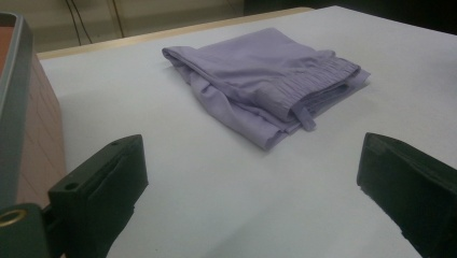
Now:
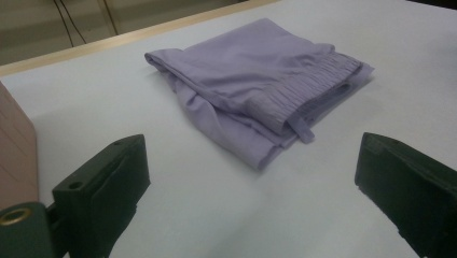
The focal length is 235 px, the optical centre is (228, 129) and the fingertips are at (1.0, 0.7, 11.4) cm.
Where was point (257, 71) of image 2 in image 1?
[265, 67]
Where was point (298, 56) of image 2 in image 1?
[302, 58]
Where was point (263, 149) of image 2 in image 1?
[270, 132]
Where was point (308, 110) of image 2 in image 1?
[311, 103]
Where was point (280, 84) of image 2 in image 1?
[287, 78]
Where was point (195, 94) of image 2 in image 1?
[209, 84]
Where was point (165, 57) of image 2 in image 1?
[182, 52]
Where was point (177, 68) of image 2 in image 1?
[193, 61]
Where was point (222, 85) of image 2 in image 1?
[234, 78]
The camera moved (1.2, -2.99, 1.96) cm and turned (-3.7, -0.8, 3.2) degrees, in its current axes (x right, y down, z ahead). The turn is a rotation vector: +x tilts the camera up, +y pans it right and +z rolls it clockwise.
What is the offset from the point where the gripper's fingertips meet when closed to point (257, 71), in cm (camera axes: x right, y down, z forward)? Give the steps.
Match in image 1: (265, 67)
Lens distortion: small
With the camera's turn undone = (265, 67) rotated by (3.7, 0.8, -3.2) degrees = (265, 48)
Parallax in y = 48 - 71 = -23 px
Pixels from centre = 48 - 129 = -81 px
Depth = (focal length · move down - pixels from centre · move ahead) / parallax = (235 · (-2.99) - (-81) · 1.96) / (-23) = (-702.65 - (-158.76)) / (-23) = -543.89 / (-23) = 23.6 cm
Right of the camera = (x - centre x) · depth / focal length = (257 - 228) · 23.6 / 235 = 2.9 cm
Down from the camera = (y - centre y) · depth / focal length = (71 - 129) · 23.6 / 235 = -5.8 cm
From the fingertips = (right, down, depth) - fingertips = (2.9, -5.8, 23.6) - (1.0, 0.7, 11.4) = (1.9, -6.5, 12.2) cm
Would the fingertips close on that exact spot? no
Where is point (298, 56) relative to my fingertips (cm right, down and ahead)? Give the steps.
Match in image 1: (302, 58)
Lens distortion: small
With the camera's turn undone = (302, 58) rotated by (3.7, 0.8, -3.2) degrees = (303, 36)
Parallax in y = 36 - 56 = -20 px
Pixels from centre = 36 - 129 = -93 px
Depth = (focal length · move down - pixels from centre · move ahead) / parallax = (235 · (-2.99) - (-93) · 1.96) / (-20) = (-702.65 - (-182.28)) / (-20) = -520.37 / (-20) = 26.0 cm
Right of the camera = (x - centre x) · depth / focal length = (298 - 228) · 26.0 / 235 = 7.7 cm
Down from the camera = (y - centre y) · depth / focal length = (56 - 129) · 26.0 / 235 = -8.1 cm
From the fingertips = (right, down, depth) - fingertips = (7.7, -8.1, 26.0) - (1.0, 0.7, 11.4) = (6.7, -8.8, 14.6) cm
Would the fingertips close on that exact spot? no
